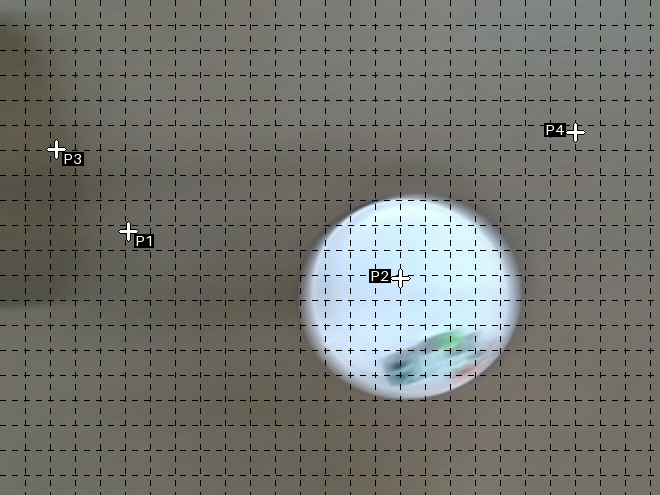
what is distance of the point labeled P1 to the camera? approximately 678 millimetres
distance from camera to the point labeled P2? approximately 651 millimetres
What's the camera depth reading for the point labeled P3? approximately 668 millimetres
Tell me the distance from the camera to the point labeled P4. approximately 605 millimetres
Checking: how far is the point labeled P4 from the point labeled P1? approximately 401 millimetres
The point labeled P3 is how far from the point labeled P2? approximately 321 millimetres
